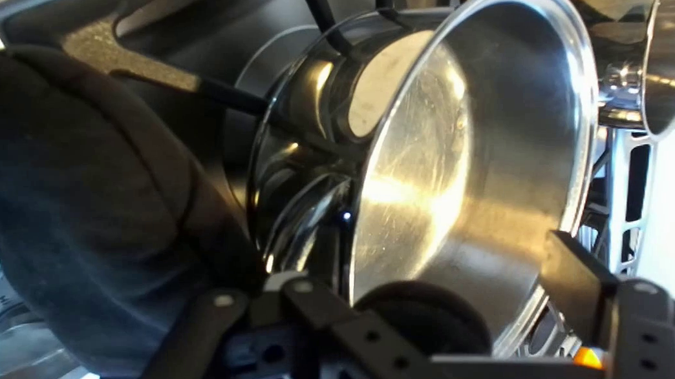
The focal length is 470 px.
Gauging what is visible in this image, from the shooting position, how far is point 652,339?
0.295ft

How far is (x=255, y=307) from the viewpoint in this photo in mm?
116

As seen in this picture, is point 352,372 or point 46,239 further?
point 46,239

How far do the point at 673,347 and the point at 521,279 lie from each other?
24.6 centimetres

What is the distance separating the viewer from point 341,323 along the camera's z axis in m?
0.096

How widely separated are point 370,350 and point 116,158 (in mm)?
82

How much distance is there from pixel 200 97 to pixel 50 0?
67 mm

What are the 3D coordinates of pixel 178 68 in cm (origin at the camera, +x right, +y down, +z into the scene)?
(-7.0, -5.4, 21.3)

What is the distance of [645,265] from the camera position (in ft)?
2.534

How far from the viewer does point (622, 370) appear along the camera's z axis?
0.080 meters

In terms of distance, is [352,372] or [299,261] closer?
[352,372]

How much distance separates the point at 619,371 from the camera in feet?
0.264

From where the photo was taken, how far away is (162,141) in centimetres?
13.0

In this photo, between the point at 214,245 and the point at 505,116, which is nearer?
the point at 214,245

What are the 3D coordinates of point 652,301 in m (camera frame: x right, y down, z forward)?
(0.075, 0.027, 0.110)

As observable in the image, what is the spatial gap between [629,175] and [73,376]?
68.5cm

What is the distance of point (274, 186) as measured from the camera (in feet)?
0.711
